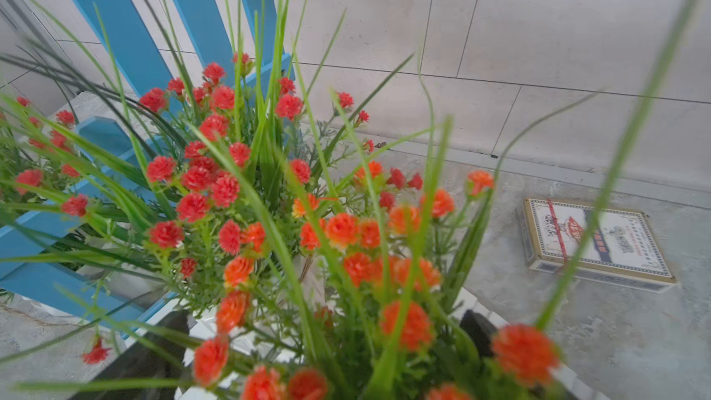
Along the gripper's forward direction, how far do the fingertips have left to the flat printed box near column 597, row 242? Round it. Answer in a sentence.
Only counting the approach direction, the flat printed box near column 597, row 242 is forward of the fingertip plane by 11 cm.

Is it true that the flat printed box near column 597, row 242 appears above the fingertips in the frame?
Yes.

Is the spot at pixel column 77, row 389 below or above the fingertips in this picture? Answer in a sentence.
In the picture, the spot at pixel column 77, row 389 is below the fingertips.

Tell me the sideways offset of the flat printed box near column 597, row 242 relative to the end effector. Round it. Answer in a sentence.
Lining my fingers up with the flat printed box near column 597, row 242 takes a sideways move of 22 cm right.

